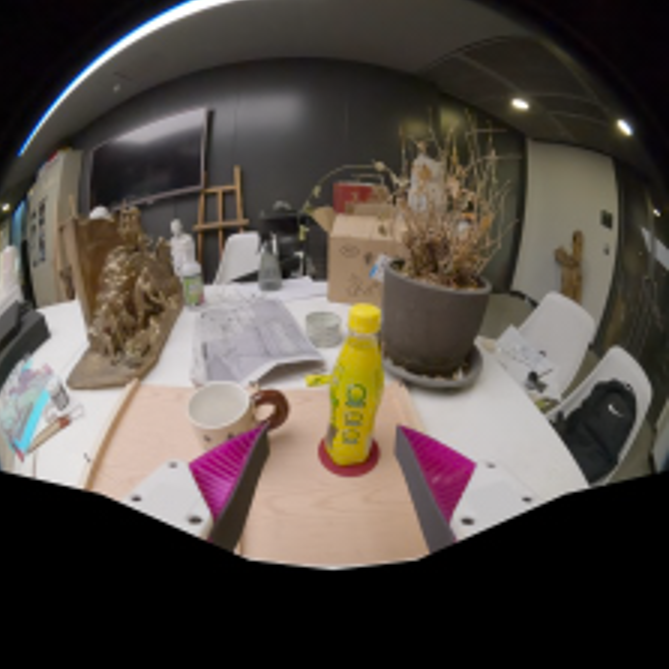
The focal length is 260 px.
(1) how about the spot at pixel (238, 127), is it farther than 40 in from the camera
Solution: Yes
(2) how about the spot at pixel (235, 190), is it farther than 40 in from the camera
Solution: Yes
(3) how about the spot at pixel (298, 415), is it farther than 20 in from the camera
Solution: No
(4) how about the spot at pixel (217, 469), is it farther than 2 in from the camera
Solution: Yes
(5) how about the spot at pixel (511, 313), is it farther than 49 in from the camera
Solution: Yes
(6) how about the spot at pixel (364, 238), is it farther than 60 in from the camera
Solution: No
